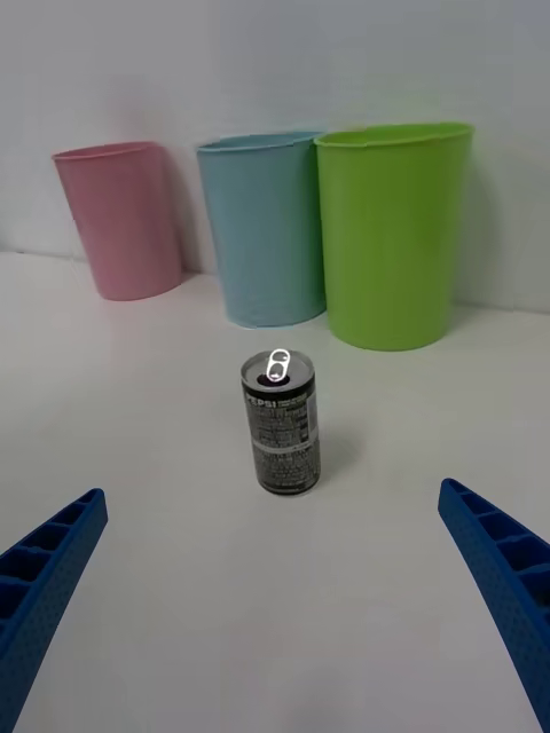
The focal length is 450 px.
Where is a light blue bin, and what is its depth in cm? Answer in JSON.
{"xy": [262, 207], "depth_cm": 51.7}
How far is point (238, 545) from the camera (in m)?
0.32
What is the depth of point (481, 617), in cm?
25.6
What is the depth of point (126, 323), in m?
0.66
